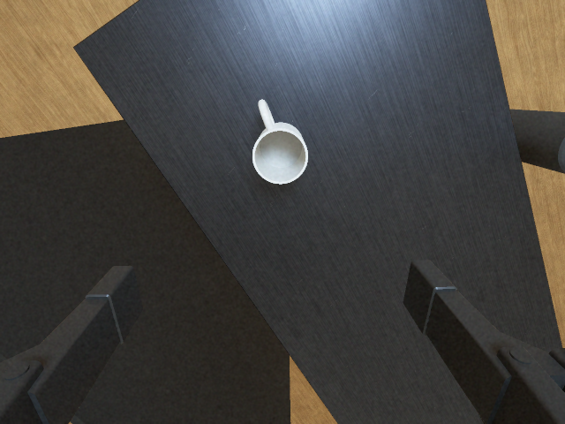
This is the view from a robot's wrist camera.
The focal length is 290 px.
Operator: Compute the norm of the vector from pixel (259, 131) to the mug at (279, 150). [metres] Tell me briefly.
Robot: Roughly 0.041 m.
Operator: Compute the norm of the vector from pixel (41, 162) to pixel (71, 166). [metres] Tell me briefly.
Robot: Roughly 0.071 m.
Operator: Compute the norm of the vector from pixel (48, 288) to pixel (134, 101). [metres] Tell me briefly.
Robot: Roughly 0.396 m.
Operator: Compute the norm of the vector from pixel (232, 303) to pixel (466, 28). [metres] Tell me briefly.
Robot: Roughly 1.082 m.
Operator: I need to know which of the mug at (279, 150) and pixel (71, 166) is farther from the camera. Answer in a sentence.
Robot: That's pixel (71, 166).
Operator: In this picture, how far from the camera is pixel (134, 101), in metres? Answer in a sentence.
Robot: It's 0.416 m away.
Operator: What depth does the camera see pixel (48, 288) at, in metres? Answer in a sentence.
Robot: It's roughly 0.535 m from the lens.
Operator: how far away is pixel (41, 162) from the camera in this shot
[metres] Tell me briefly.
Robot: 0.644 m, roughly.
